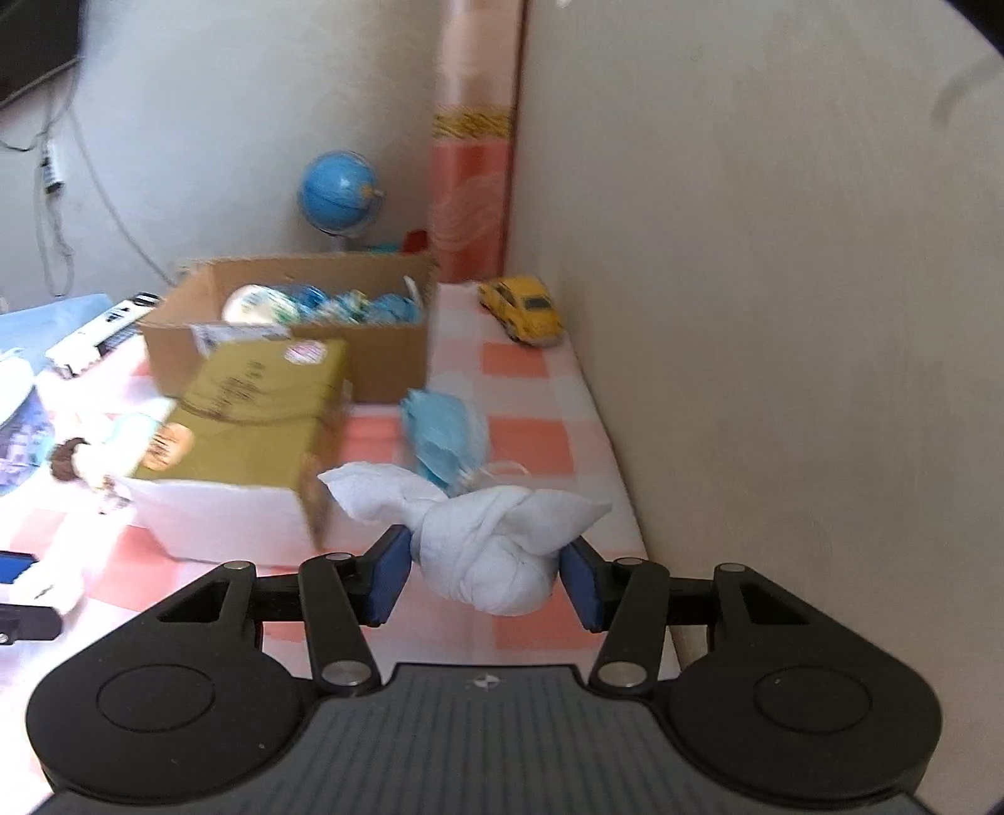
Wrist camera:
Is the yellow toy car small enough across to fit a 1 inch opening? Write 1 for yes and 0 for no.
0
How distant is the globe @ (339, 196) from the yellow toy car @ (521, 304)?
31.6 inches
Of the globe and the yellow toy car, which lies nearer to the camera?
The yellow toy car
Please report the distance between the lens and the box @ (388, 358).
11.8 inches
